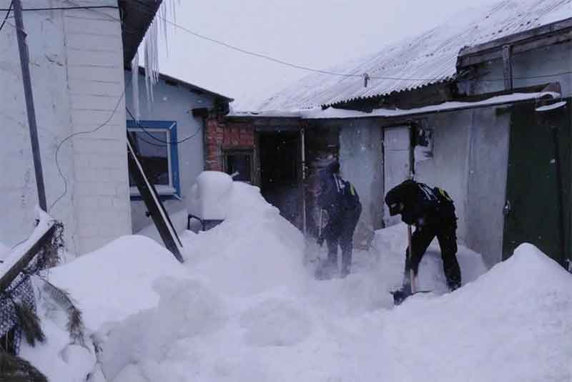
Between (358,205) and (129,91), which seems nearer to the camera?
(358,205)

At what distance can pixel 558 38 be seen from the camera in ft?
13.6

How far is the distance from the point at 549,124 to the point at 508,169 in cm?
76

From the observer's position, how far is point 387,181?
771 centimetres

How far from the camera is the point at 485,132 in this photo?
539 centimetres

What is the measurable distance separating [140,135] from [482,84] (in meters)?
5.94

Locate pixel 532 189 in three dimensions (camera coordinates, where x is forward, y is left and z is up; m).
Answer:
(4.66, -2.88, 0.01)

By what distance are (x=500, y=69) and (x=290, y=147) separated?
208 inches

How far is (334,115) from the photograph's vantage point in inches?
316

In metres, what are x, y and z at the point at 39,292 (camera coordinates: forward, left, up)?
(2.08, 1.29, -0.53)

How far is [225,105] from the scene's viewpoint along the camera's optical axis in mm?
7871

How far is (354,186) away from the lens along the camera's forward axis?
857 cm

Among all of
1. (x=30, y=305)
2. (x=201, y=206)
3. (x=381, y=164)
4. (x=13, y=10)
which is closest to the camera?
(x=30, y=305)

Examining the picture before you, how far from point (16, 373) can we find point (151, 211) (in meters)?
4.02

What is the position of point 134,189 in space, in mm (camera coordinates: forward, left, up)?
(7582, 2875, 34)

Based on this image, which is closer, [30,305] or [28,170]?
[30,305]

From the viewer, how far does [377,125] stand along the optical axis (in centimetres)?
781

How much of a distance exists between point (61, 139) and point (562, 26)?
5568mm

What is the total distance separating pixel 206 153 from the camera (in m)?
8.05

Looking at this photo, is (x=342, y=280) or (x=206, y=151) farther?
(x=206, y=151)

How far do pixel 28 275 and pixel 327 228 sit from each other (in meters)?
4.64

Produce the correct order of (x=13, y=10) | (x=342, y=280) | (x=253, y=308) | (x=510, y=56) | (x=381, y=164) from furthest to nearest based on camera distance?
(x=381, y=164), (x=342, y=280), (x=510, y=56), (x=13, y=10), (x=253, y=308)

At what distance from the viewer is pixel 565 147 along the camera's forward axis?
4.28m
